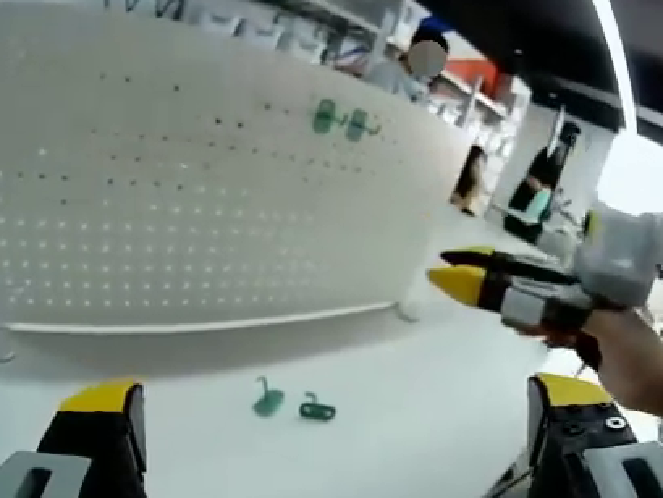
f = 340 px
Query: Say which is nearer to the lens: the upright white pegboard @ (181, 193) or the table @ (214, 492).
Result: table
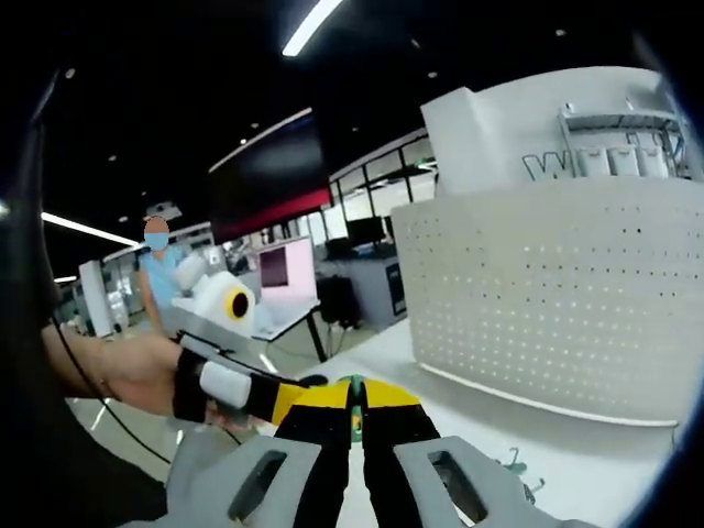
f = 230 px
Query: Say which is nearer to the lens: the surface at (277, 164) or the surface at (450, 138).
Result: surface at (277, 164)
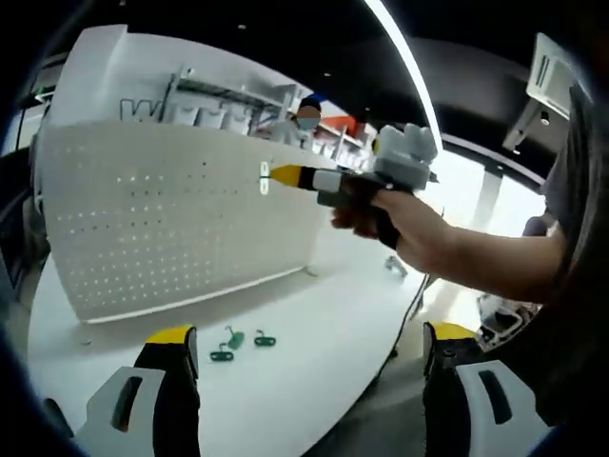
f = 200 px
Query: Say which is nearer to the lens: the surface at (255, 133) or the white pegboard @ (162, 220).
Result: white pegboard @ (162, 220)
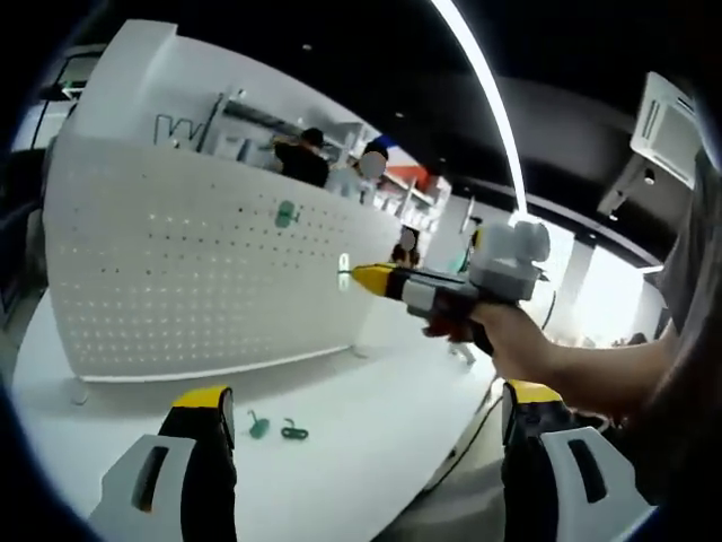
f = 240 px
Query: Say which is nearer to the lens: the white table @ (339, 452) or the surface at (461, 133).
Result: white table @ (339, 452)
